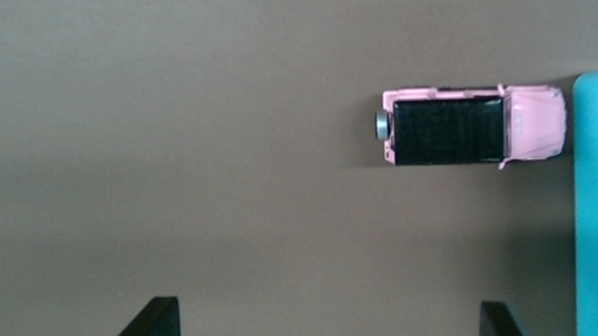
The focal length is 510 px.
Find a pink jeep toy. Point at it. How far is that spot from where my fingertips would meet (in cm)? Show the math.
Where the fingertips would meet: pixel (334, 310), depth ≈ 16.4 cm
Pink jeep toy: pixel (503, 123), depth ≈ 26.1 cm
Forward = object depth − fingertip depth = 26.1 − 16.4 = 9.7 cm
Right of the fingertips ≈ 8.0 cm
Down from the fingertips ≈ -6.0 cm
Total distance = √(forward² + right² + down²) = √(9.7² + 8.0² + (-6.0)²) = 13.9 cm
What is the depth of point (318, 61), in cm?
28.2
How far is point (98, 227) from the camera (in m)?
0.308
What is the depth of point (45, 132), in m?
0.298
